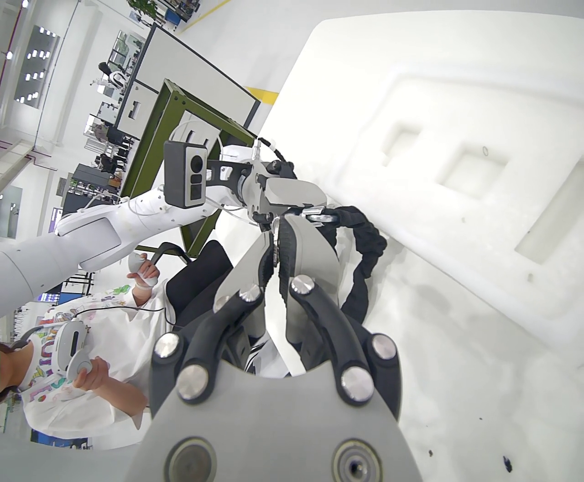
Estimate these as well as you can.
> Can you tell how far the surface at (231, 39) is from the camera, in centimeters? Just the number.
260.8
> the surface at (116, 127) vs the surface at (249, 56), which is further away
surface at (249, 56)
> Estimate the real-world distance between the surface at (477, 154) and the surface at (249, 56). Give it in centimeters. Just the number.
271.5
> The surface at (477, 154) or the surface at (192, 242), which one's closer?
surface at (477, 154)
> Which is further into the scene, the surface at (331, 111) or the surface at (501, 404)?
surface at (331, 111)
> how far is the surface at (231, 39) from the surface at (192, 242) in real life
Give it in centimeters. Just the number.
289.3
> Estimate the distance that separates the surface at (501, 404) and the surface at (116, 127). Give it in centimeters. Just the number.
191.0
